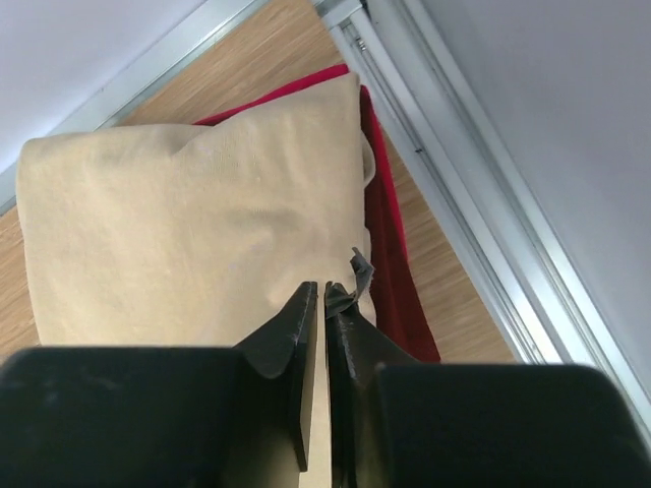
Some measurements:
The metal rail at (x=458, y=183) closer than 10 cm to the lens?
No

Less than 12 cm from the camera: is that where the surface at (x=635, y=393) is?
No

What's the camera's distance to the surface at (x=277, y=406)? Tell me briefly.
I'd say 6 cm.

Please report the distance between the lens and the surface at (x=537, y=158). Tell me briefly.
I'd say 26 cm.

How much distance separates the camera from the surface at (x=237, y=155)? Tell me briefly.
About 19 cm from the camera.

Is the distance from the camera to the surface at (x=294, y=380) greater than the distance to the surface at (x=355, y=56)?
No

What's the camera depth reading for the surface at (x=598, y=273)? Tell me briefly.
Somewhere near 26 cm.

